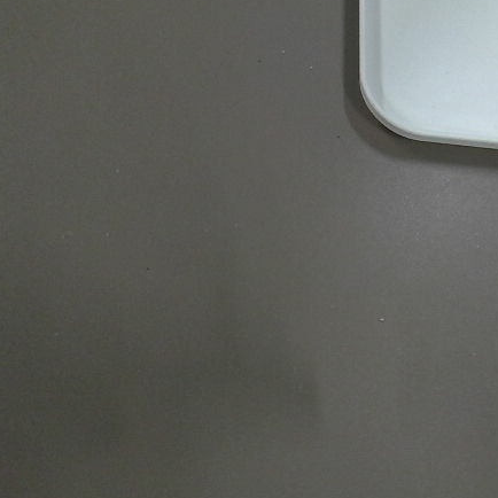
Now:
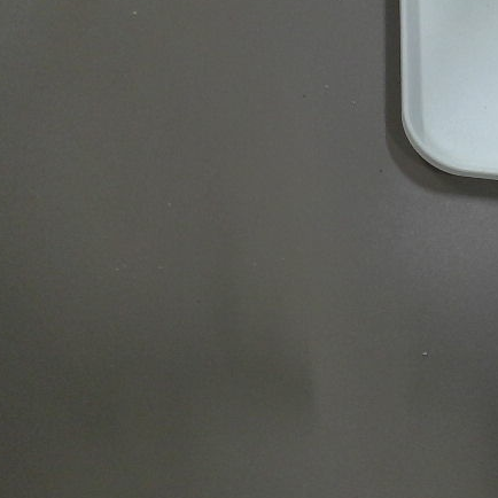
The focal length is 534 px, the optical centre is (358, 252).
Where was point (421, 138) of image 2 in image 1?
[380, 103]
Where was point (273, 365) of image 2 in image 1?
[224, 333]
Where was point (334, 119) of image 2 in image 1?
[289, 84]
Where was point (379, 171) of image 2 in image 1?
[336, 136]
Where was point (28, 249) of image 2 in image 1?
out of view
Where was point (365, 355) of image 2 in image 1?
[320, 322]
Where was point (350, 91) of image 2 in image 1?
[306, 55]
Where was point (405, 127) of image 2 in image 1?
[363, 92]
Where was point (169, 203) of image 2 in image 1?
[114, 170]
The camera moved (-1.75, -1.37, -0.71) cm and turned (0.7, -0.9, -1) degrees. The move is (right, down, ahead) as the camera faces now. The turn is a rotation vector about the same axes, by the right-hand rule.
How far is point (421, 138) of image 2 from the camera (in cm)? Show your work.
Match in image 1: (380, 103)
Lens distortion: small
Without the rotation = (380, 103) rotated by (-0.7, 0.9, 1) degrees = (391, 110)
Disparity in x = 391 - 421 = -30 px
Pixels from centre = 391 - 358 = 33 px
Depth = (focal length × move right - pixels from centre × move ahead) / disparity = (534 × (-1.75) - 33 × (-0.71)) / (-30) = (-934.5 - (-23.43)) / (-30) = -911.07 / (-30) = 30.4 cm
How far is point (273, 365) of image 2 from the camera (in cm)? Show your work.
Match in image 1: (224, 333)
Lens distortion: small
Without the rotation = (224, 333) rotated by (-0.7, 0.9, 1) degrees = (231, 337)
Disparity in x = 231 - 273 = -42 px
Pixels from centre = 231 - 358 = -127 px
Depth = (focal length × move right - pixels from centre × move ahead) / disparity = (534 × (-1.75) - (-127) × (-0.71)) / (-42) = (-934.5 - 90.17) / (-42) = -1024.67 / (-42) = 24.4 cm
